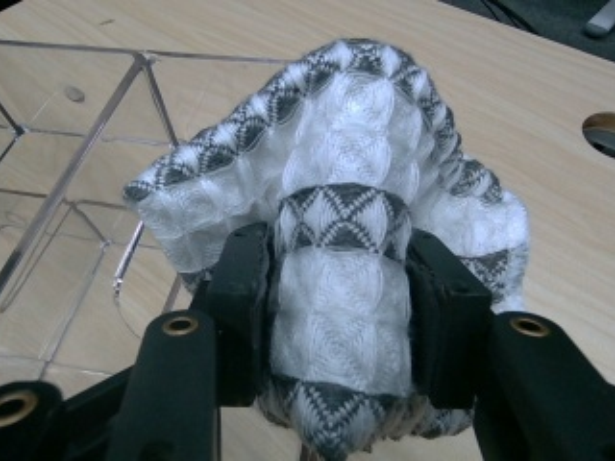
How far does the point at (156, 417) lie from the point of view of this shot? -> roughly 4.7 cm
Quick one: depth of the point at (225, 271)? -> roughly 7.9 cm
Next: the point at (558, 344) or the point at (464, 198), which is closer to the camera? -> the point at (558, 344)
